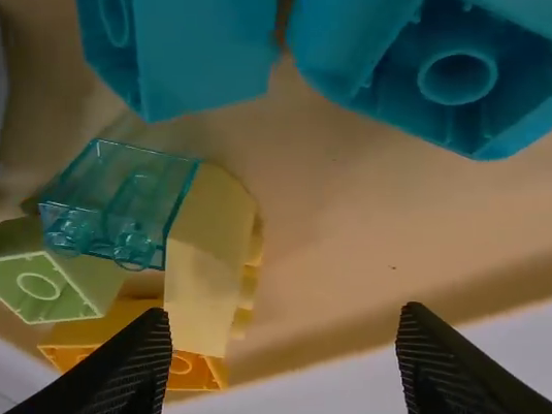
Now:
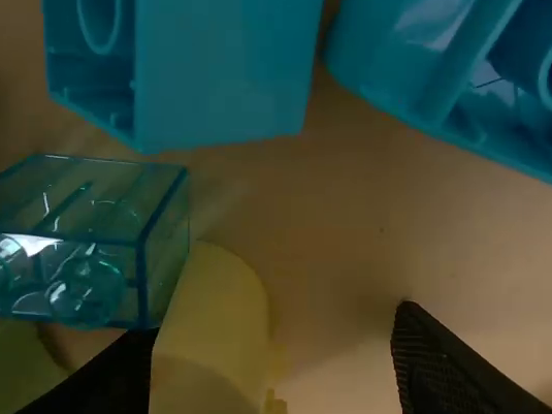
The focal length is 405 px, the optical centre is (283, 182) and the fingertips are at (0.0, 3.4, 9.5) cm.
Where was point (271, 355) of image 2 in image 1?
[253, 245]
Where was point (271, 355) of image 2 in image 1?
[253, 245]
